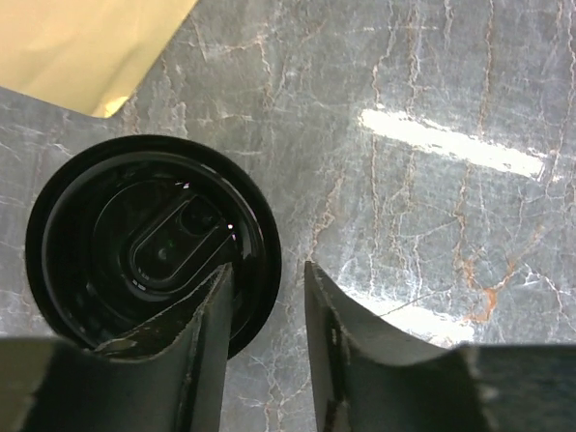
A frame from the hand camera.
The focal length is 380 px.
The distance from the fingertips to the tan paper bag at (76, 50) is 3.9 inches.
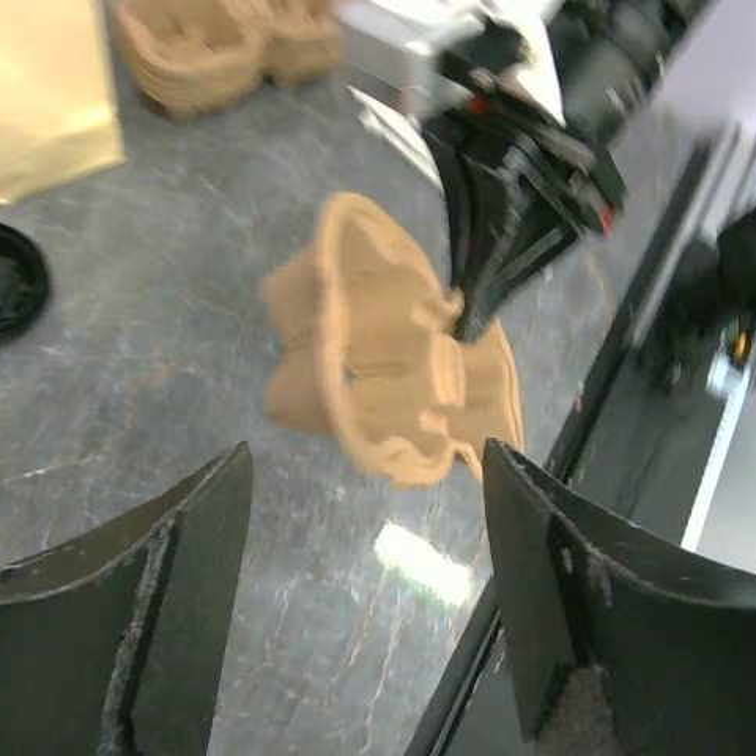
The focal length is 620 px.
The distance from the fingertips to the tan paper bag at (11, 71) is 15.7 inches.
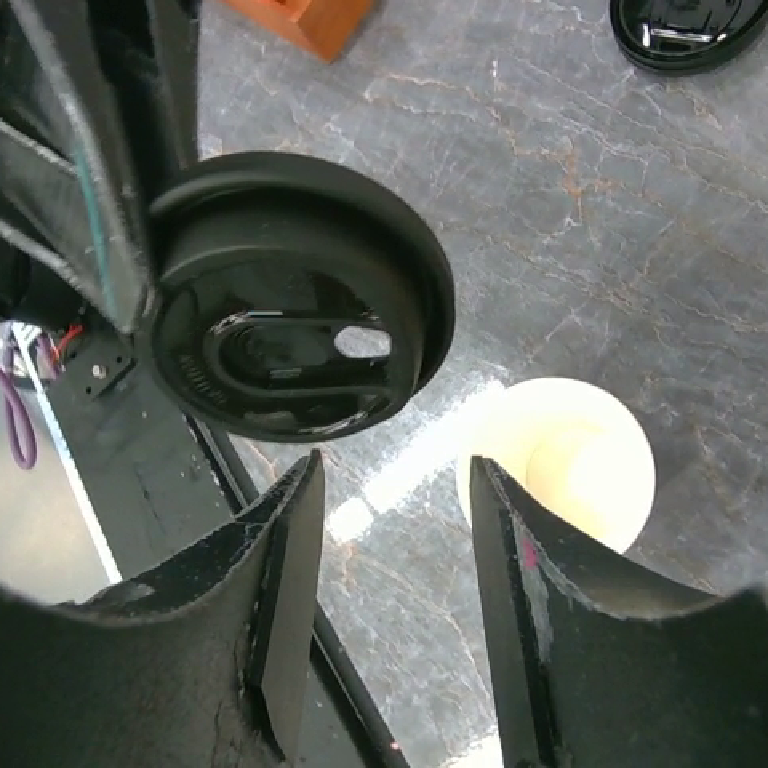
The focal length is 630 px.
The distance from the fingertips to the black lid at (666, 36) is 13.9 inches.
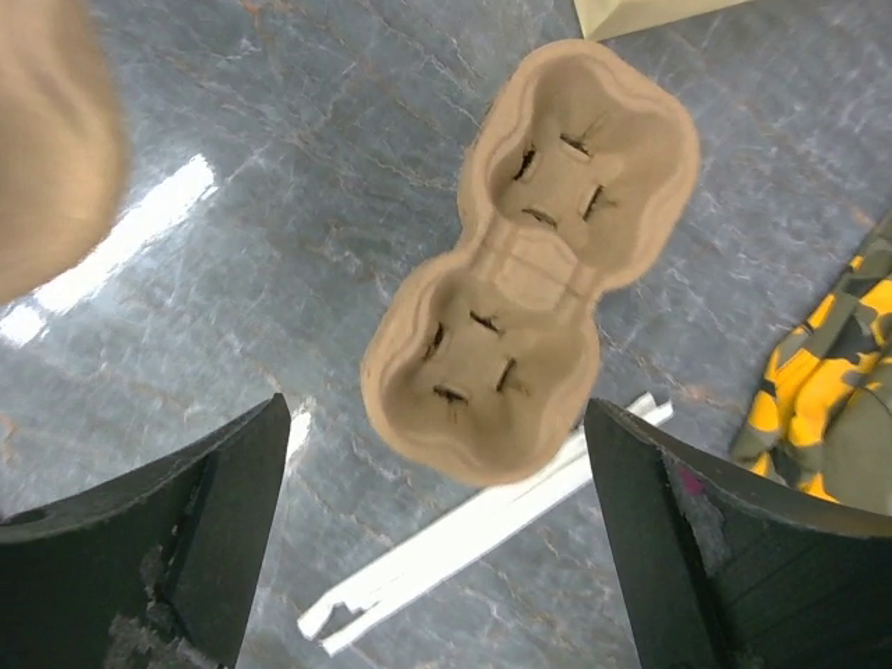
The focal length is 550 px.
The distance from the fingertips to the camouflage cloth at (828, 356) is 13.5 inches.
